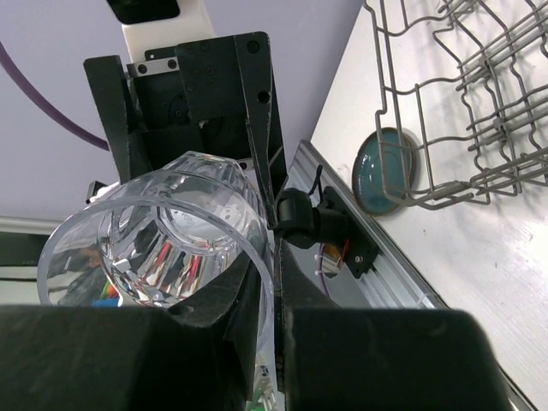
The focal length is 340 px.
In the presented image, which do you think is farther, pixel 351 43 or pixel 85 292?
pixel 351 43

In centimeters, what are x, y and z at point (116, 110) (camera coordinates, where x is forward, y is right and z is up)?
(18.5, -9.1, 5.2)

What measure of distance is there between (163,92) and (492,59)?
375mm

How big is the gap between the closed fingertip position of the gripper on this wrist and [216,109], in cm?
10.0

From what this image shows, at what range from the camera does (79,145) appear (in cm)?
74.1

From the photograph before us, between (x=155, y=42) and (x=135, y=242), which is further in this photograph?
(x=155, y=42)

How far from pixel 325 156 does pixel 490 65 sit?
36.9 centimetres

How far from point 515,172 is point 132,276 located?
36.4 cm

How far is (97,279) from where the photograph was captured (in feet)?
0.461

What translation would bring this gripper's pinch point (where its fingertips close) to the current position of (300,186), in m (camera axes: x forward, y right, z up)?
(0.648, 0.053, 0.061)

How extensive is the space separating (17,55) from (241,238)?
28.57 inches

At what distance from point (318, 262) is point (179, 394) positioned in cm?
64.5

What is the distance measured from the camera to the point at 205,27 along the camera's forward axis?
0.212 meters

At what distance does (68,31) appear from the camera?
0.596m

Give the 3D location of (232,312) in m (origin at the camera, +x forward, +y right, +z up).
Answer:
(0.071, -0.010, -0.023)

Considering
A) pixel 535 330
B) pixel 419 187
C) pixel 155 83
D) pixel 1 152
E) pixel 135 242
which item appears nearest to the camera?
pixel 135 242

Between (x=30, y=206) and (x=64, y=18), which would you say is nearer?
(x=64, y=18)

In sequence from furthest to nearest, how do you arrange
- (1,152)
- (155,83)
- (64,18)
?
(1,152) > (64,18) > (155,83)

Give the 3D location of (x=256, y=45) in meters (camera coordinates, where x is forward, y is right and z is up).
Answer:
(0.190, -0.014, 0.090)

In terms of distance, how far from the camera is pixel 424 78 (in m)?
0.481

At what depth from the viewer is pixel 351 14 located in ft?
2.274

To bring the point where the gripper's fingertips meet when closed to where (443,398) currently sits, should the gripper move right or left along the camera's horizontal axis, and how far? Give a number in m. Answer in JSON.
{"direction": "right", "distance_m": 0.019}

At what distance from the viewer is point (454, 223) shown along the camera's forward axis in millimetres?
407

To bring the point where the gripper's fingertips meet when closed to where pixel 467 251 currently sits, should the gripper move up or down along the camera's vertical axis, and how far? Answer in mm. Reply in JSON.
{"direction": "down", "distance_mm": 36}

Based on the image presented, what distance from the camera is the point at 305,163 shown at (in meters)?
0.786

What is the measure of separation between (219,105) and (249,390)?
0.548 feet

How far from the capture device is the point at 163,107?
207mm
